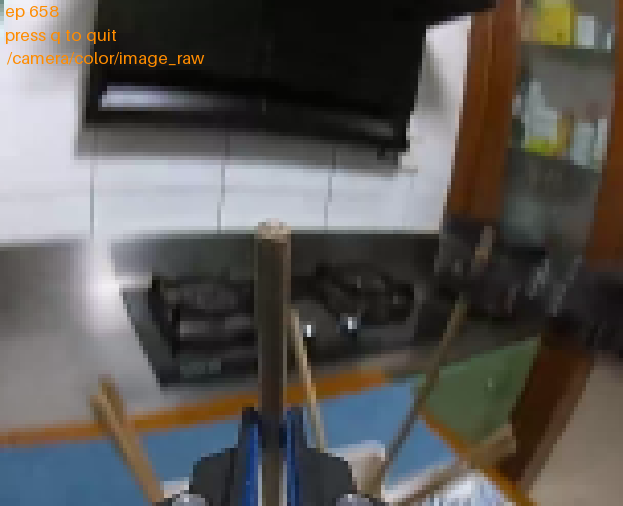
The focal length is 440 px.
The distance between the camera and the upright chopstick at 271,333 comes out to 96 mm.
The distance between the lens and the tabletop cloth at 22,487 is 343 mm.
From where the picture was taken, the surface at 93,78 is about 777 mm away.
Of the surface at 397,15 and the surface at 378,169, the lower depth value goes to the surface at 397,15.
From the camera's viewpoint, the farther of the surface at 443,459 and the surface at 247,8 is the surface at 247,8.
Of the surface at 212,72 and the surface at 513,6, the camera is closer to the surface at 212,72.
